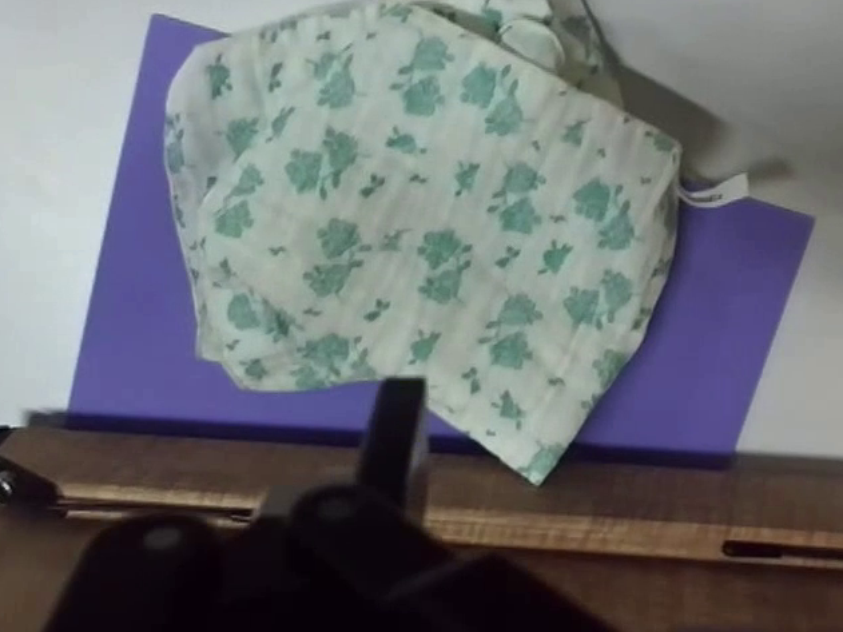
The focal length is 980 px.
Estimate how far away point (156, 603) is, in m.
0.097
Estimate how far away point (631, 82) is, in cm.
36.1
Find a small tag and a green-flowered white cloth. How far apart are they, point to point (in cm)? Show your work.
Small tag: at (728, 191), depth: about 33.6 cm
Green-flowered white cloth: at (420, 178), depth: about 34.2 cm
Gap across the image: about 10.7 cm
Depth gap = 34.2 - 33.6 = 0.6 cm
Straight-line distance = sqrt(gap across the image^2 + depth gap^2) = sqrt(10.7^2 + 0.6^2) = 10.7 cm
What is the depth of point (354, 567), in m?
0.105
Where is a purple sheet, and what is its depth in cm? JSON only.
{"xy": [675, 405], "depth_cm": 38.2}
